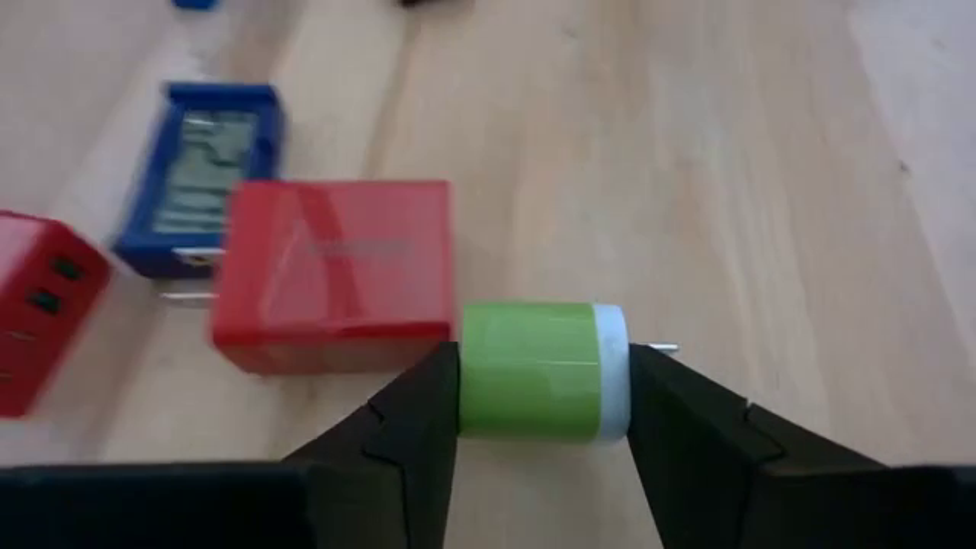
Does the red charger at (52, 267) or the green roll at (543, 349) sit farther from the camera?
the red charger

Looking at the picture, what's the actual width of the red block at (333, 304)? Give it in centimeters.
5.4cm

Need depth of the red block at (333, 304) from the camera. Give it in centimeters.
11.3cm

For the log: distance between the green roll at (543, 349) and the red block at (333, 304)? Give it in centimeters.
5.0cm

